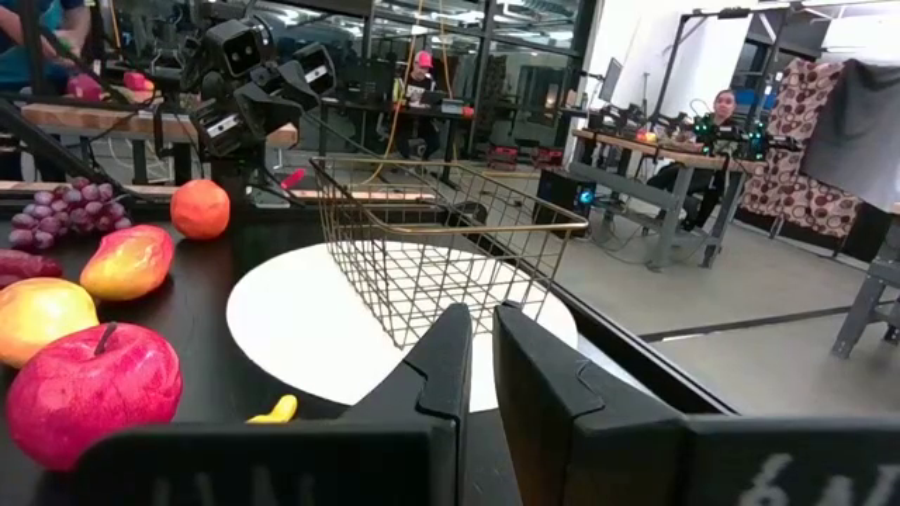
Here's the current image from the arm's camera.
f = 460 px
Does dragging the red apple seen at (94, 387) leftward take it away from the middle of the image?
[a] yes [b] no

a

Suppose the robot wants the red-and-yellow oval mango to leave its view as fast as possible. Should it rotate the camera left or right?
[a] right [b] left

a

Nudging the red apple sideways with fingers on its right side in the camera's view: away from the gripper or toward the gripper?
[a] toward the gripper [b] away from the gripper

b

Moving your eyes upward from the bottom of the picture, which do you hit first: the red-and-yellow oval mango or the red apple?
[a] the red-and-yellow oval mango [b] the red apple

b

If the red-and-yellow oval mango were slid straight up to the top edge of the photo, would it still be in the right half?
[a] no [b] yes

a

